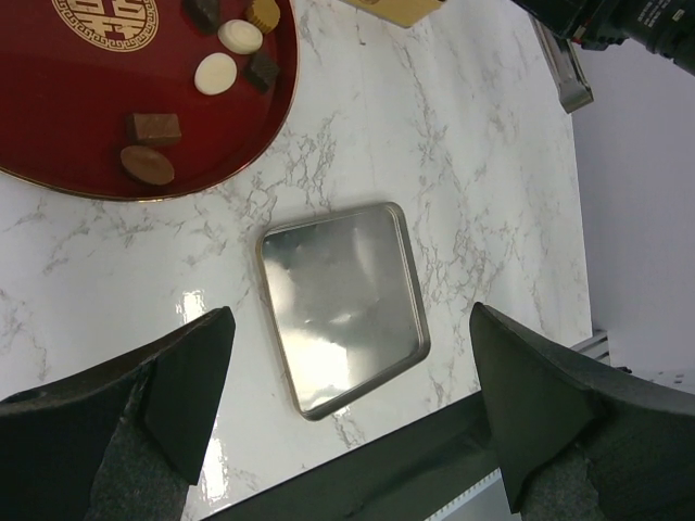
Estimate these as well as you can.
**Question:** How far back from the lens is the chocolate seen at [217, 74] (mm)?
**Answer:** 342

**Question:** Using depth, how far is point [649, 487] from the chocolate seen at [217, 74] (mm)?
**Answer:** 370

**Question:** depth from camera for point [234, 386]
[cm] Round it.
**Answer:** 36

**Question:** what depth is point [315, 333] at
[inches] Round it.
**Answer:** 16

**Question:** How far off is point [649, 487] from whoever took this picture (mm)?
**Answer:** 60

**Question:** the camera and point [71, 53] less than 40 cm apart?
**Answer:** Yes.

